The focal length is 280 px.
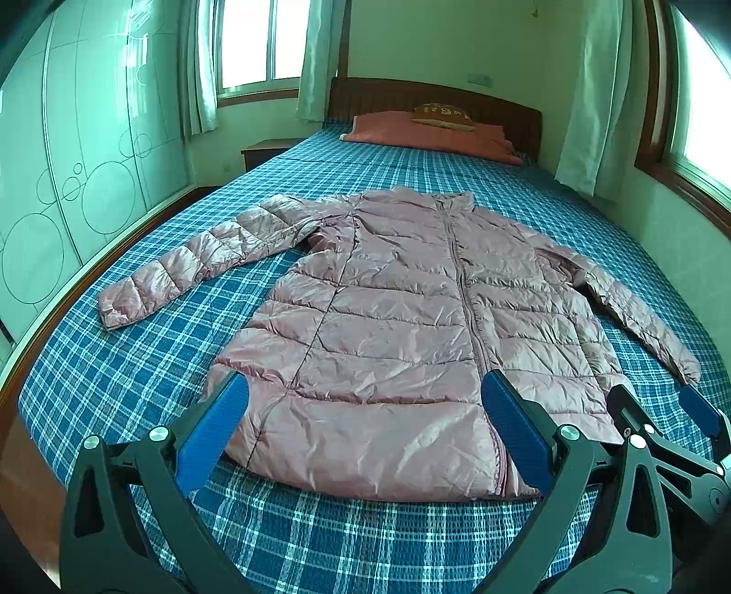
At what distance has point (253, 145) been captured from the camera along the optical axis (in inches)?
69.80

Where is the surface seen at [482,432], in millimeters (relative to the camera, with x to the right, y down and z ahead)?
(92, 107, 194)

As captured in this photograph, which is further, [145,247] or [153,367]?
[145,247]

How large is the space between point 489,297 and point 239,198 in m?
0.69

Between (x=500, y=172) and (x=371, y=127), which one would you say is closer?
(x=500, y=172)

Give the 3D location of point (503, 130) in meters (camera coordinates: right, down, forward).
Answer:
(0.968, -1.184, 1.582)

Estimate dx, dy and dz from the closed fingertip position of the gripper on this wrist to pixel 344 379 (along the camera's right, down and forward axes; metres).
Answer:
(-0.020, 0.037, 0.109)

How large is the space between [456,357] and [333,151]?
1.21 metres

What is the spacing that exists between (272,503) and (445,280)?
304 millimetres

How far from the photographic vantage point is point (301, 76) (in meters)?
1.48

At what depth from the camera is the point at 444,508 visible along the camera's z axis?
0.580ft

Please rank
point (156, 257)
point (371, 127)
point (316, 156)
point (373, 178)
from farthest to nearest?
point (371, 127), point (316, 156), point (373, 178), point (156, 257)

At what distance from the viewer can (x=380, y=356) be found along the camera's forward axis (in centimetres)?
25.8

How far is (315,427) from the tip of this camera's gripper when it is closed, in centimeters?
10.3

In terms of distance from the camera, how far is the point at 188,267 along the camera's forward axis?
40.2 centimetres

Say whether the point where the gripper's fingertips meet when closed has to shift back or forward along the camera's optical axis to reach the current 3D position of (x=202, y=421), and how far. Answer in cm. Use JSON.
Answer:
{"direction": "back", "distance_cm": 5.7}

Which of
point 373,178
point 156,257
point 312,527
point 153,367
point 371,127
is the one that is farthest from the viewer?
point 371,127

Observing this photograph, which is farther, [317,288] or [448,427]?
[317,288]

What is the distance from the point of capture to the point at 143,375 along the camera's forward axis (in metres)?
0.26

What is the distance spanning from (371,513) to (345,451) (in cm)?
6.1

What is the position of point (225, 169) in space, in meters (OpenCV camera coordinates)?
(-1.256, -1.139, 2.098)

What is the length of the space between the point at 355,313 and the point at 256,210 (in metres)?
0.37

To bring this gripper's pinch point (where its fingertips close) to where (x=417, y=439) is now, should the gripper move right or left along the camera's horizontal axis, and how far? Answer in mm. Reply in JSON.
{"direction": "right", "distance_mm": 38}

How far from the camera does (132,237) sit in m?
1.58

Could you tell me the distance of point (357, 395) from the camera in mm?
226

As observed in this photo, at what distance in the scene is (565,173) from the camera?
0.83 meters

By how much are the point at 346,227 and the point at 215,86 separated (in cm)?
251.3
